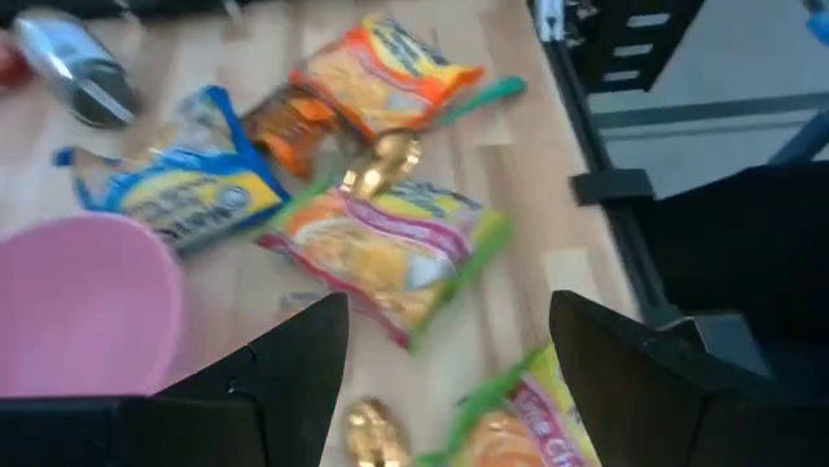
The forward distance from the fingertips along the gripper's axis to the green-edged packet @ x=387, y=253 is 13.8 centimeters.
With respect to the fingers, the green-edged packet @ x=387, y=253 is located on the left.
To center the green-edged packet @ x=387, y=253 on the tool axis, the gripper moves 2.8 centimeters to the left and 4.0 centimeters down.
